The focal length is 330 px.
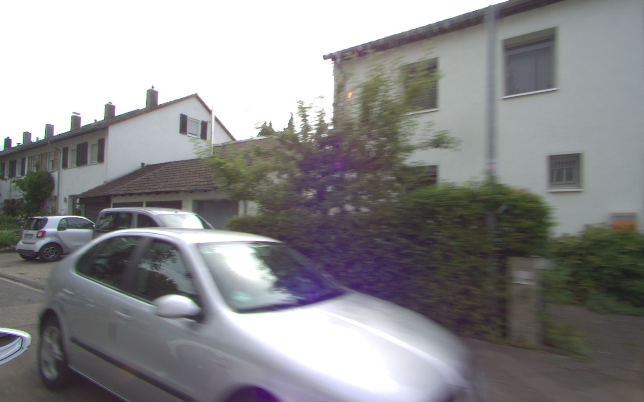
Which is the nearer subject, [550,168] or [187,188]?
[550,168]

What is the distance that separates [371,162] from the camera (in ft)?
18.2

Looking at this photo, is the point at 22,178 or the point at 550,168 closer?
the point at 550,168

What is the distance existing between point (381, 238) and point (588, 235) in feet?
14.1

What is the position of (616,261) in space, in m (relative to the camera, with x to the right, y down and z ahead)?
(5.02, 0.89, 5.62)

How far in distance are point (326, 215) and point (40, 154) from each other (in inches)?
996

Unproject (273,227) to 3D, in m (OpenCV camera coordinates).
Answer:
(-0.88, 0.35, 5.90)

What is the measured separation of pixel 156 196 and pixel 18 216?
16.6 meters

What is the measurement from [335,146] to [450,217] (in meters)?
2.04

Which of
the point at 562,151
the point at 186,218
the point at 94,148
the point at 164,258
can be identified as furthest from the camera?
the point at 94,148

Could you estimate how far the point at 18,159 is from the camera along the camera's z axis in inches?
954

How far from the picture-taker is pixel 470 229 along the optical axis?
14.0 ft

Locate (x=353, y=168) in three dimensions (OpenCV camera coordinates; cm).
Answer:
(55, -66, 587)

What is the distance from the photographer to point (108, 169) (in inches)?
670

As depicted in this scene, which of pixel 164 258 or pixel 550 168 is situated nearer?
pixel 164 258

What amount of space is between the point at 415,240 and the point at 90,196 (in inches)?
623

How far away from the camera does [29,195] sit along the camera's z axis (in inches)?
806

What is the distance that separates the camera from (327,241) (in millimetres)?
5278

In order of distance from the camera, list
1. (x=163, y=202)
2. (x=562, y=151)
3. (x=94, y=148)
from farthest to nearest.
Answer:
(x=94, y=148) > (x=163, y=202) > (x=562, y=151)

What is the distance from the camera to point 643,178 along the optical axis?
20.3 feet

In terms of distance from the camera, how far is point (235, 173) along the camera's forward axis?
20.4 ft

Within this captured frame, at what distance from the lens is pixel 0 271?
30.7ft

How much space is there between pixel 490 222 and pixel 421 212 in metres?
0.86
